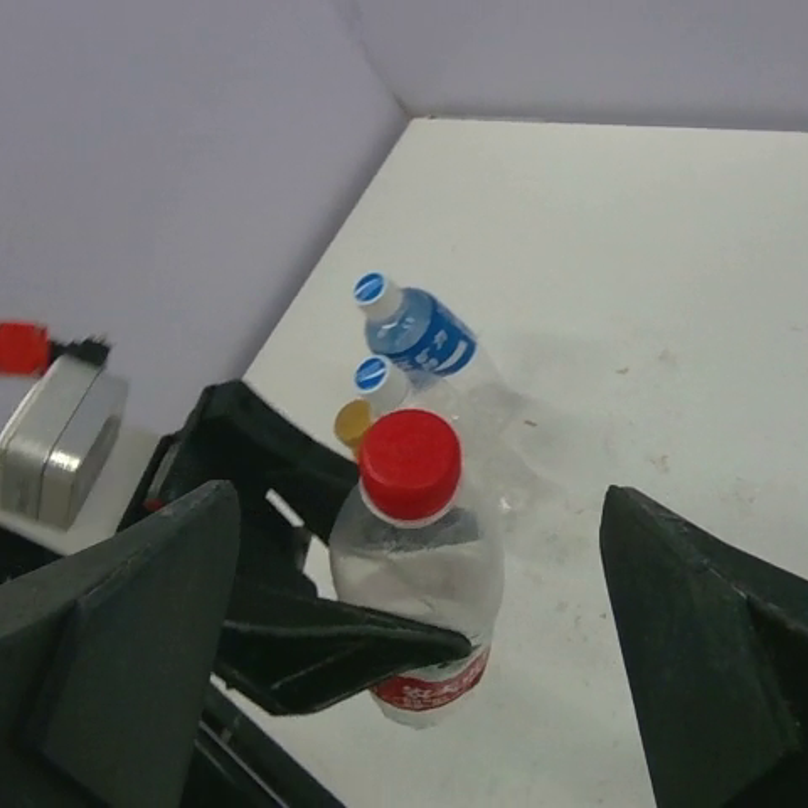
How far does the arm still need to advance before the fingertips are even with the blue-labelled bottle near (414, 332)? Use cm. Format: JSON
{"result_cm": 30.9}
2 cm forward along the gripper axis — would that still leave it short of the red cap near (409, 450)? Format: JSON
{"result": true}
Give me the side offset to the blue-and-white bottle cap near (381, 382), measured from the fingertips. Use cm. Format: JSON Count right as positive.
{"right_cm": -3.0}
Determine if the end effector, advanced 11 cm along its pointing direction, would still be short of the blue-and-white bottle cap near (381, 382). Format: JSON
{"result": true}
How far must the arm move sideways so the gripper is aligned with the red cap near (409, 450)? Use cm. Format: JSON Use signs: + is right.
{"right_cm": -0.4}
